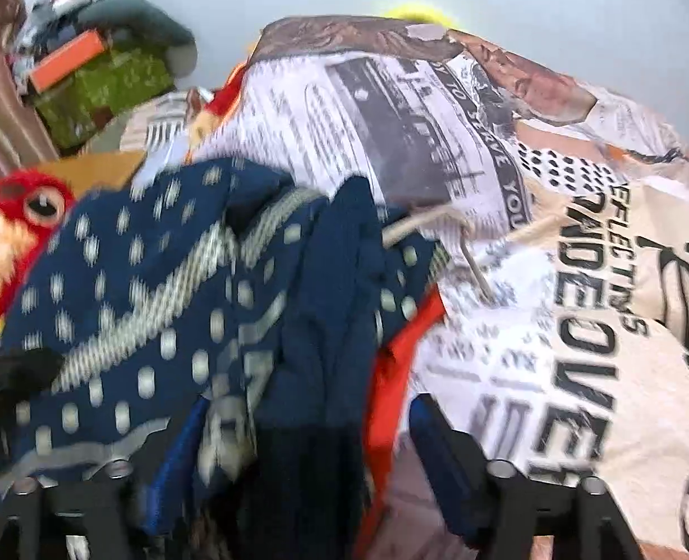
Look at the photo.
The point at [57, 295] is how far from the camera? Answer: 0.130 m
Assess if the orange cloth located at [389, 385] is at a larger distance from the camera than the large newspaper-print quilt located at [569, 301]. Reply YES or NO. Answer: NO
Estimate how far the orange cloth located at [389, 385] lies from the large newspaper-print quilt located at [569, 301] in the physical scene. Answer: 0.163 m
